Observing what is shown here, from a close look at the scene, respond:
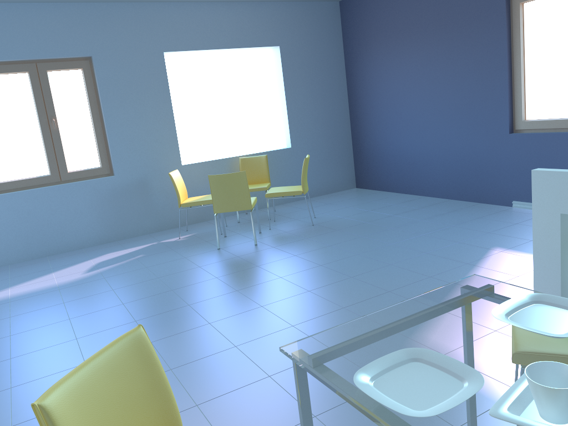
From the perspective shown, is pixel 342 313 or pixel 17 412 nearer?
pixel 17 412

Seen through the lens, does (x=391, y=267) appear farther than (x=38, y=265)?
No

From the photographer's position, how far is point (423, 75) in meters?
5.47

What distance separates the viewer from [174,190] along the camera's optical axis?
225 inches

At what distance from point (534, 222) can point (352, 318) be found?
1.08 m

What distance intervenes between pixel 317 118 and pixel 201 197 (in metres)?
2.07

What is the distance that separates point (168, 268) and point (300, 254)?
1.13 meters

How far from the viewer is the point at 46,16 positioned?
16.0 feet

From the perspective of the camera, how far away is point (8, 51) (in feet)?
15.6

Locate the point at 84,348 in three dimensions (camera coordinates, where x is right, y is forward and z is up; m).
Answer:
(-1.14, 2.80, -0.77)

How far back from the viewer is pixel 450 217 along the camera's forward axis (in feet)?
15.4

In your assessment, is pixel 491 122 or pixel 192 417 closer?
pixel 192 417

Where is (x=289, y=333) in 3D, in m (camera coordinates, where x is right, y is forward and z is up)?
(0.03, 2.67, -0.66)

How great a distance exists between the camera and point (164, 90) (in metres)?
5.51

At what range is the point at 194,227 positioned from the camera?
566cm

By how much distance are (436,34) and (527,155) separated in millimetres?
1626

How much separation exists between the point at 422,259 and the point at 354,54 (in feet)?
12.2

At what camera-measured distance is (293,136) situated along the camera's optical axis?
638 cm

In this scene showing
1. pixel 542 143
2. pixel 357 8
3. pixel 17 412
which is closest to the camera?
pixel 17 412

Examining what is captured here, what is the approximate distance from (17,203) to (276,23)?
3.60 metres

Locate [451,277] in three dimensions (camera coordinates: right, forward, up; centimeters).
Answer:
(109, 319, -42)

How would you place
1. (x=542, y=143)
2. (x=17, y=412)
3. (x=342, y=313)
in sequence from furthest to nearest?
(x=542, y=143) → (x=342, y=313) → (x=17, y=412)

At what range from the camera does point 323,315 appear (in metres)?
2.86
